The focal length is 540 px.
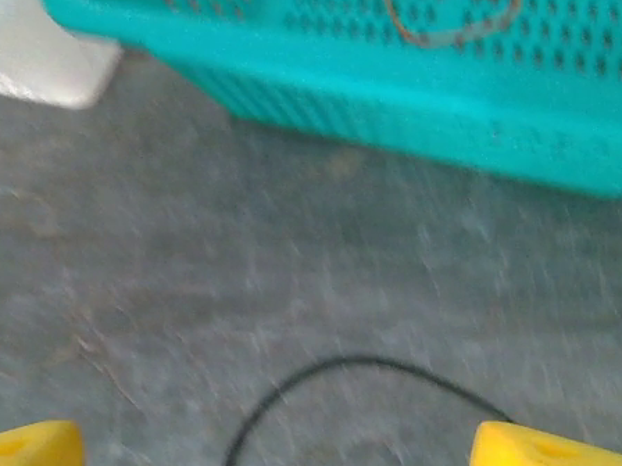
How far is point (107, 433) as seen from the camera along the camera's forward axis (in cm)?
23.0

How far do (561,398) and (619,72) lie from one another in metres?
0.149

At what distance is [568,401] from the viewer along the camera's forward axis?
0.679 ft

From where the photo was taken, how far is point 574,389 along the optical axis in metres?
0.208

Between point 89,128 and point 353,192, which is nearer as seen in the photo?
point 353,192

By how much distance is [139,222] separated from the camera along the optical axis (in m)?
0.267

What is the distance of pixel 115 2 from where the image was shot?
0.207 m

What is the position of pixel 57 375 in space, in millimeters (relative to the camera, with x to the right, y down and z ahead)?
(-118, 66, 243)

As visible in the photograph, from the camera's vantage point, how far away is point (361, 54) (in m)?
0.151

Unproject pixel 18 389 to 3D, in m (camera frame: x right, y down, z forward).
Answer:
(-0.137, 0.073, 0.244)

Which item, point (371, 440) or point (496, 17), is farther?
point (496, 17)

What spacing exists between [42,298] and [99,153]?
0.271 feet

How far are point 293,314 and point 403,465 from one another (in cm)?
7.4

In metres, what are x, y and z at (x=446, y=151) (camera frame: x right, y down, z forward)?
(0.056, -0.034, 0.231)

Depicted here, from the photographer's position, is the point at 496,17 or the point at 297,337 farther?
the point at 496,17

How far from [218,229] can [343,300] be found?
0.069 m

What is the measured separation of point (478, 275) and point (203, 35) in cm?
14.4

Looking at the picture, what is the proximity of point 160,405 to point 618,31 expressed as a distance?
267 millimetres

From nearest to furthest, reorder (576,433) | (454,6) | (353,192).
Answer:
1. (576,433)
2. (353,192)
3. (454,6)

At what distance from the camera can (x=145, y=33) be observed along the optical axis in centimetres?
16.9

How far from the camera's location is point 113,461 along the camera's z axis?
8.86 inches

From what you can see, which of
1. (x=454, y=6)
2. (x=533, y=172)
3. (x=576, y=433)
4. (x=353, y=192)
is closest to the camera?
(x=576, y=433)

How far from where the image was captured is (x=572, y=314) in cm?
21.8
